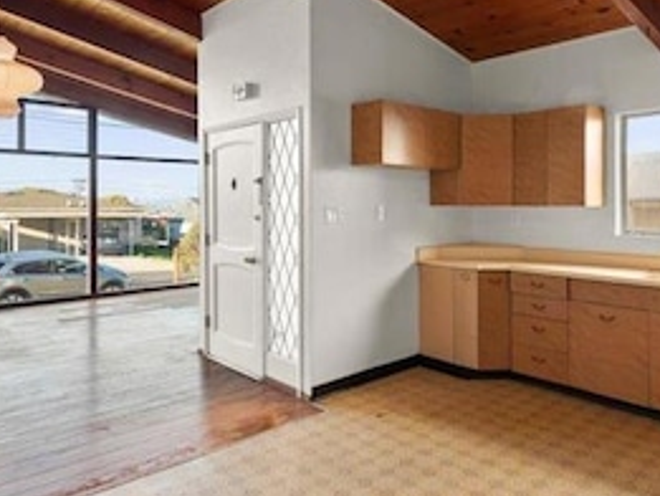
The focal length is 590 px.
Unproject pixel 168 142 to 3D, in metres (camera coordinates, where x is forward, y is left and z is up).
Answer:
(8.99, 2.37, 1.63)

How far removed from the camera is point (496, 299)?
4.51 meters

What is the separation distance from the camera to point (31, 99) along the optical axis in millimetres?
7743

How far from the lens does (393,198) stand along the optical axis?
481cm

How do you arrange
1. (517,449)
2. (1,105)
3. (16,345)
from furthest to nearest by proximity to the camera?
(16,345), (1,105), (517,449)

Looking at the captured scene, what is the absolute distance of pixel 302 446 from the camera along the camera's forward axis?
11.5 ft

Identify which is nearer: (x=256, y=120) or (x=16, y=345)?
(x=256, y=120)

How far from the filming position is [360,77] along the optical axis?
14.6 feet

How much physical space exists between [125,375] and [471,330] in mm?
2750

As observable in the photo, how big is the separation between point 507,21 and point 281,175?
213 cm

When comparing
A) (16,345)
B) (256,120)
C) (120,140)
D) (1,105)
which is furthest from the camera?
(120,140)

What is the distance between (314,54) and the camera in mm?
4152

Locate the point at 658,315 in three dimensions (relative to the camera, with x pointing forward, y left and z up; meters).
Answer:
(3.59, -2.07, -0.40)

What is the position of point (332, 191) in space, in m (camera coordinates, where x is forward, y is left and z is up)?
(4.37, -0.05, 0.45)

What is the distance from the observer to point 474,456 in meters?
3.27

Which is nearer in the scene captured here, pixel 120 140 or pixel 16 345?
pixel 16 345

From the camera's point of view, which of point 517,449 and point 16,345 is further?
point 16,345

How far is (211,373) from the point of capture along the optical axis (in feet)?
16.4

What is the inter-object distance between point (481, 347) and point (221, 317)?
2235 millimetres

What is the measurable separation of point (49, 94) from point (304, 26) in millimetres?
5075

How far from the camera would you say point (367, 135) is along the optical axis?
4328mm

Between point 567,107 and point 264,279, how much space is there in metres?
2.71

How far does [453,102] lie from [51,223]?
5.76m
